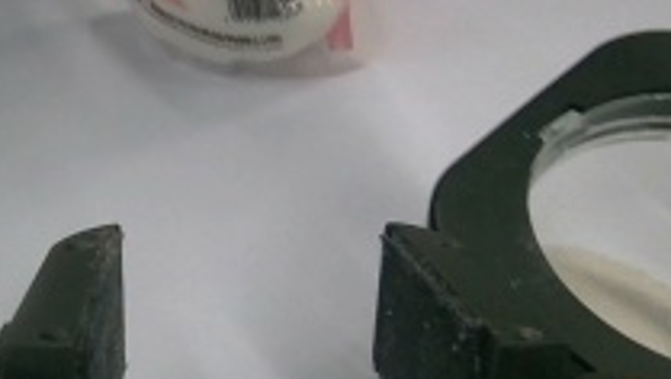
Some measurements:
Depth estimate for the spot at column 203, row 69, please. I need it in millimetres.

That's 275 millimetres.

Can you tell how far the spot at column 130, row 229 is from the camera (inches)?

9.0 inches.

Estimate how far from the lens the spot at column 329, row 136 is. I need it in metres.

Maybe 0.251 metres.

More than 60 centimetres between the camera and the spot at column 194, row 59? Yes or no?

No

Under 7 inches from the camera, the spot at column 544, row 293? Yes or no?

Yes

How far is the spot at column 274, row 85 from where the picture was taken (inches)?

10.5 inches or so.

